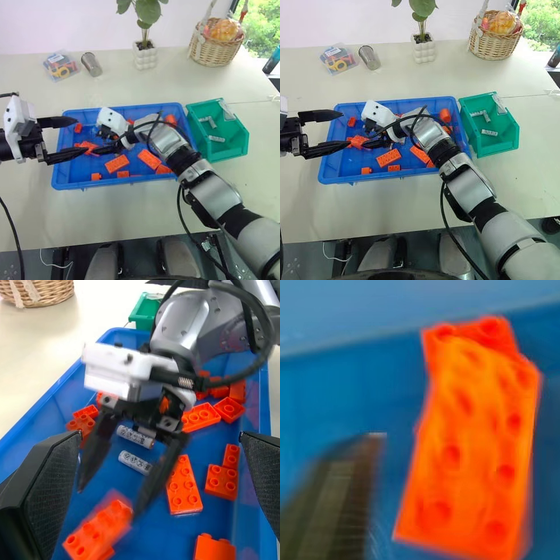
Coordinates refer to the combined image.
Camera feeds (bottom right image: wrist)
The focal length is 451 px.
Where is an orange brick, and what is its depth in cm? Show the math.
Pixel: (475, 452)
Endpoints: (417, 439), (529, 464)
Apparent span = √((529 - 417)² + (464 - 439)²) = 115 px
Real span ≈ 3.4 cm
Distance from the camera = focal length × real span / apparent span = 451 × 3.4 / 115 = 13.3 cm
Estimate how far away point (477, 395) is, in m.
0.144
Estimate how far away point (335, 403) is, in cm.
17.5
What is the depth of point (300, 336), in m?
0.183
